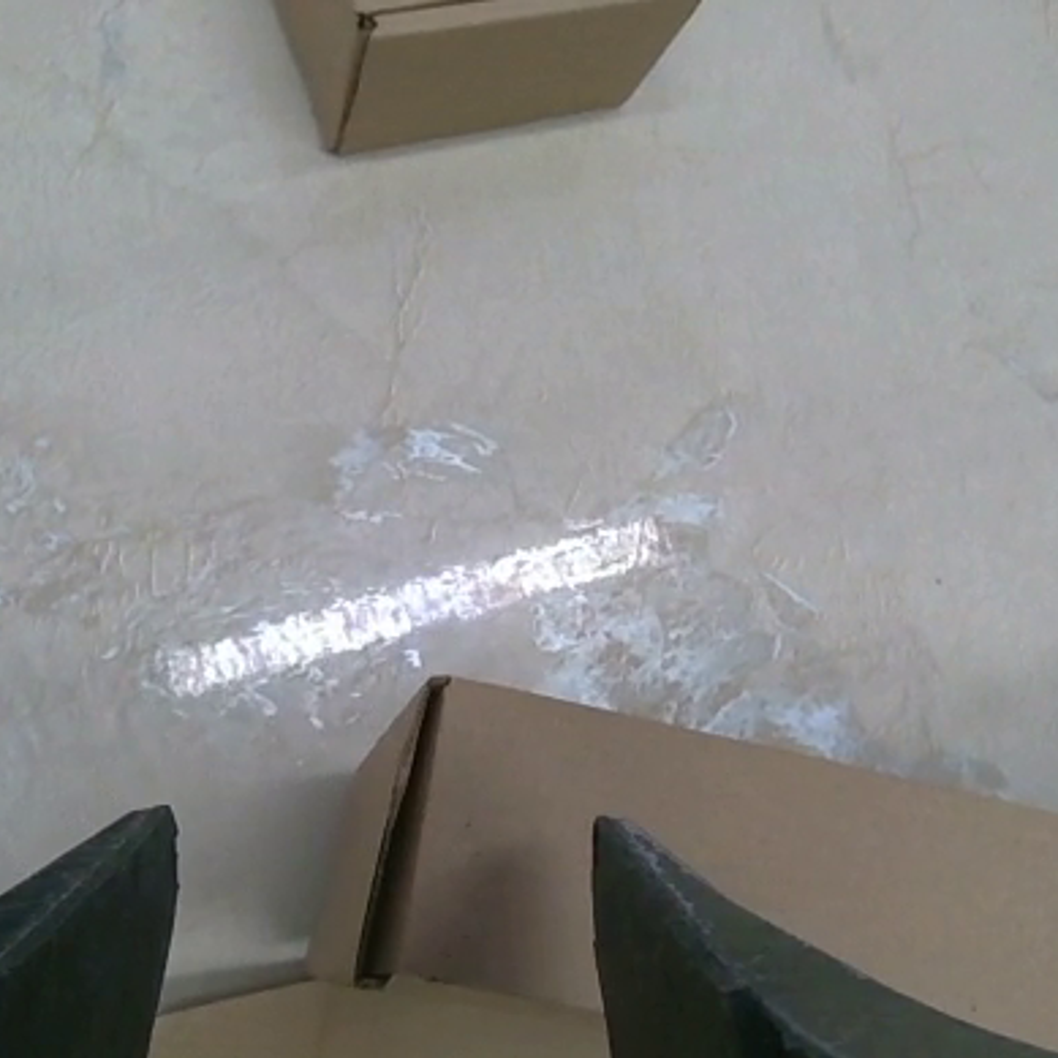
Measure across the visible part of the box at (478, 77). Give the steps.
Physical size ≈ 9.4 cm
Opposite edges: (303, 77), (643, 77)
Size in the image = 643 - 303 = 340 px
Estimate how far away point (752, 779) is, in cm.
17.9
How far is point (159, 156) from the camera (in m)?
0.274
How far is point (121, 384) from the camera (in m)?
0.266
